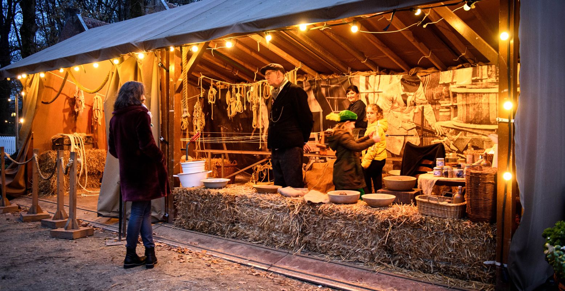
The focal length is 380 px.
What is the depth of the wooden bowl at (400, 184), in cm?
396.5
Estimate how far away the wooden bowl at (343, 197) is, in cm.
373.8
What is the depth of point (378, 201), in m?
3.582
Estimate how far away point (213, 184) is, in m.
4.670
